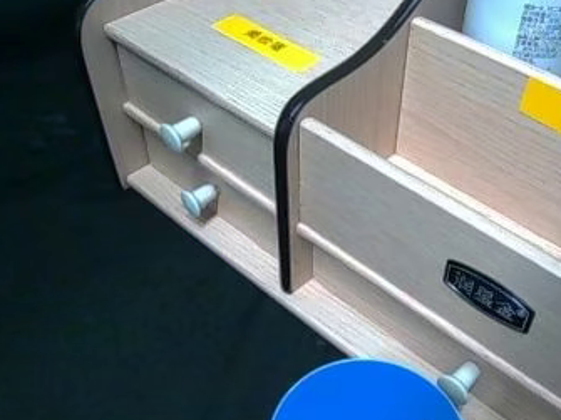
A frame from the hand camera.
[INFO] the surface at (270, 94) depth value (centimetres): 24.0
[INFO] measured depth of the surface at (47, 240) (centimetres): 30.6
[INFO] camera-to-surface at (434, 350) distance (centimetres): 23.1
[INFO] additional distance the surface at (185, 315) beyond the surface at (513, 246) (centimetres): 9.8
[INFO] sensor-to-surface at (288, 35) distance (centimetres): 26.9
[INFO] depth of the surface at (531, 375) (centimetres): 19.2
